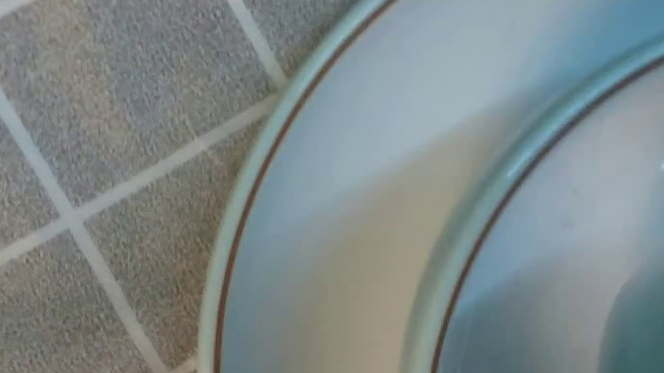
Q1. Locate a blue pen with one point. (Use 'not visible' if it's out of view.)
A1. not visible

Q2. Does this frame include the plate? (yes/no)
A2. yes

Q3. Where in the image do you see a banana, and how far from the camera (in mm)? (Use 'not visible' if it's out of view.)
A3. not visible

